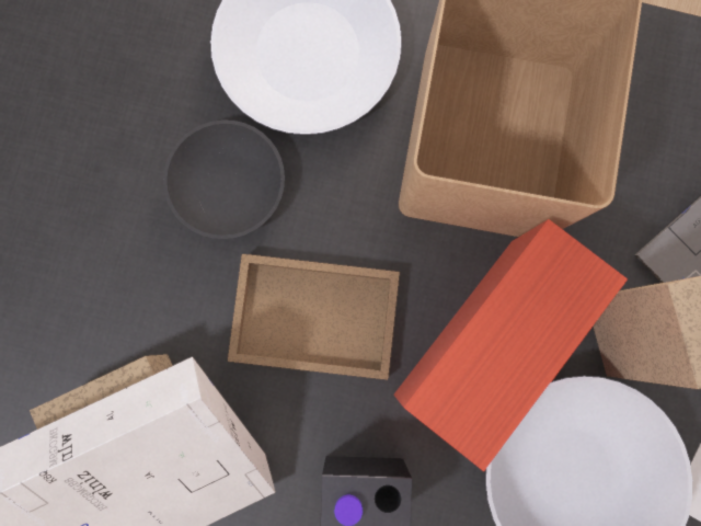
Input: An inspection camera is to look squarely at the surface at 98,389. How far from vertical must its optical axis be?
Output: 0 degrees.
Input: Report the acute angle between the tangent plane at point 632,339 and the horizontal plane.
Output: 90 degrees.
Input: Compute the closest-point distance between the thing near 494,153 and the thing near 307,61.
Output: 2.1 centimetres.
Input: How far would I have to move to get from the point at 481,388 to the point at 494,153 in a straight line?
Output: 21.4 centimetres.
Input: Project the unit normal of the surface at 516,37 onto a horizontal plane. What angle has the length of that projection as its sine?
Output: 90 degrees.
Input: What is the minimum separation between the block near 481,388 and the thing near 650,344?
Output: 1.0 centimetres.
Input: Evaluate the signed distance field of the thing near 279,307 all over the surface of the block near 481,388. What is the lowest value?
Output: 1.3 centimetres.
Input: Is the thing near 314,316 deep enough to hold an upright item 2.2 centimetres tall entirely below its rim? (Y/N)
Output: N.
